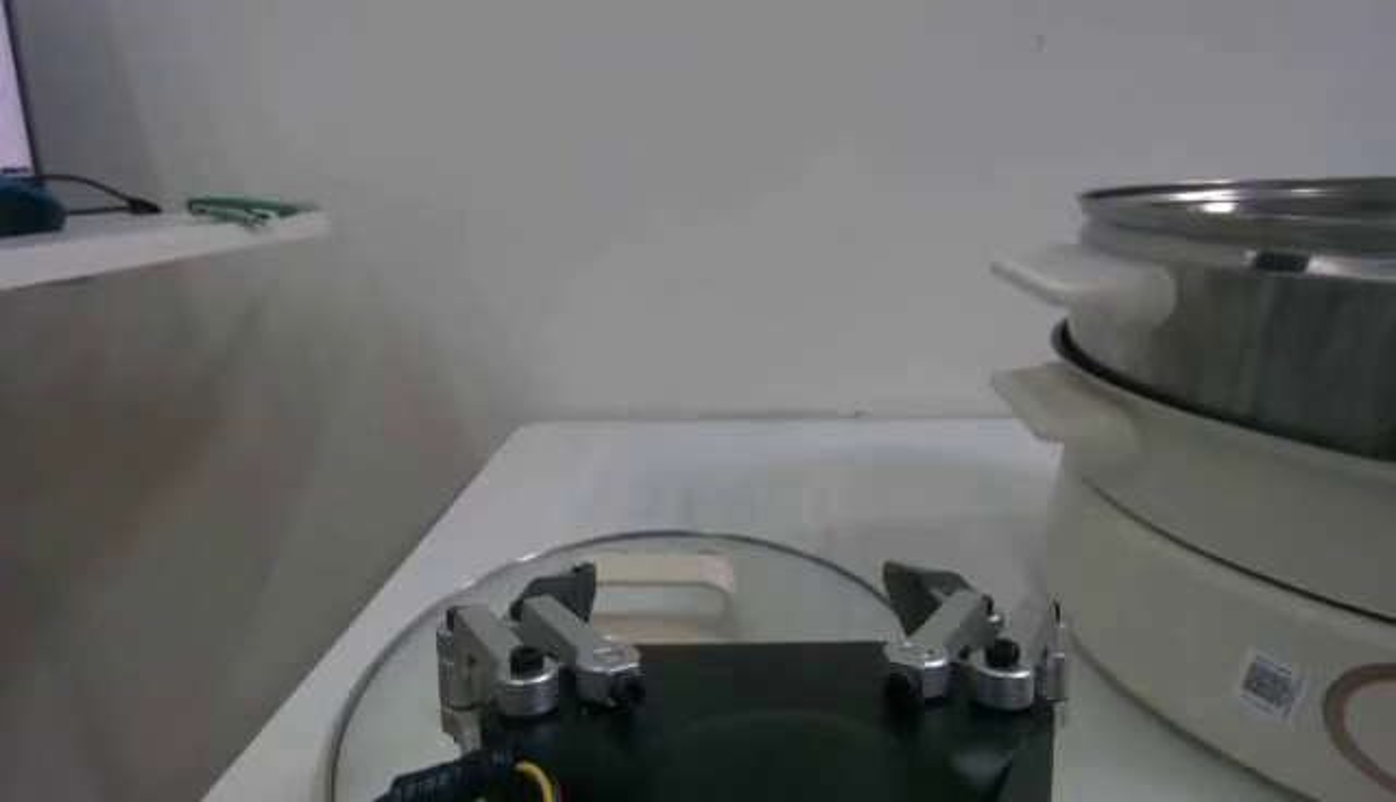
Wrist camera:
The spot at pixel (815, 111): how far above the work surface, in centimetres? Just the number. 27.2
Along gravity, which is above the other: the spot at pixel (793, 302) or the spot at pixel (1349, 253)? spot at pixel (1349, 253)
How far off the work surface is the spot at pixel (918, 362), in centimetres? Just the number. 5.2
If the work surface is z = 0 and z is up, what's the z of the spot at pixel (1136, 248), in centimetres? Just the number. 20.6
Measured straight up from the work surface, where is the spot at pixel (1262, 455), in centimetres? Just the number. 14.3
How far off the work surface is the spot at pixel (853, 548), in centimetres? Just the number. 0.0
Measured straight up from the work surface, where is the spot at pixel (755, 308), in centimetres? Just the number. 10.6
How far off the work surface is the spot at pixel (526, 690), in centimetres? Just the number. 16.2
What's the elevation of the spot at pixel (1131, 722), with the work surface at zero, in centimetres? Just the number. 0.0
